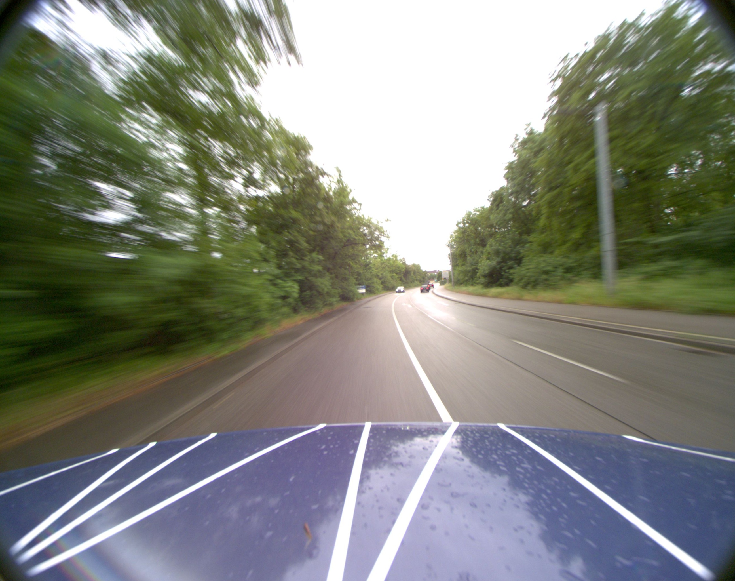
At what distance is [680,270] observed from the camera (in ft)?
37.5

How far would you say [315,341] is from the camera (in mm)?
8819

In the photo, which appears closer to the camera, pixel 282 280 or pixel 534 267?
pixel 282 280

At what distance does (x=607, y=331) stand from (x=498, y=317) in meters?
5.47

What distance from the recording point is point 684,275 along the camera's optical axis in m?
11.3

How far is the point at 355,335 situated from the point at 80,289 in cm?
725

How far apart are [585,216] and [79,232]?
23052 millimetres

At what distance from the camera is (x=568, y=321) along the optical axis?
33.3 feet

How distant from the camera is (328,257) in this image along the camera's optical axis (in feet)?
78.0

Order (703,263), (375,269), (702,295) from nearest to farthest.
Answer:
(702,295)
(703,263)
(375,269)

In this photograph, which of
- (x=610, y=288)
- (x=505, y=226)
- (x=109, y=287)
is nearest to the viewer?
(x=109, y=287)

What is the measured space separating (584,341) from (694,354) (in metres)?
2.01

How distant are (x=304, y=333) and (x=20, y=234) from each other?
722 centimetres

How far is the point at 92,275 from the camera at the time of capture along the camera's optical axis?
11.5 feet

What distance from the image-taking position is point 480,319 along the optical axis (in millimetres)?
13028

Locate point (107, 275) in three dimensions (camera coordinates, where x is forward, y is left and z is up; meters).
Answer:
(3.63, 3.68, 0.24)

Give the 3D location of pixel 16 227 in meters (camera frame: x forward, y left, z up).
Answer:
(2.98, 4.07, 0.76)

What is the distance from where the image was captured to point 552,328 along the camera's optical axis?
9690 millimetres

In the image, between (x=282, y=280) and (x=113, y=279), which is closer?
(x=113, y=279)

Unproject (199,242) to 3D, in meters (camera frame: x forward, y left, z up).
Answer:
(6.11, 4.02, 1.19)

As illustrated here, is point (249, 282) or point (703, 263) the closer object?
point (249, 282)

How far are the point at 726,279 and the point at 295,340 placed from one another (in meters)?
16.2

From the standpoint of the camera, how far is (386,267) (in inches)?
2730
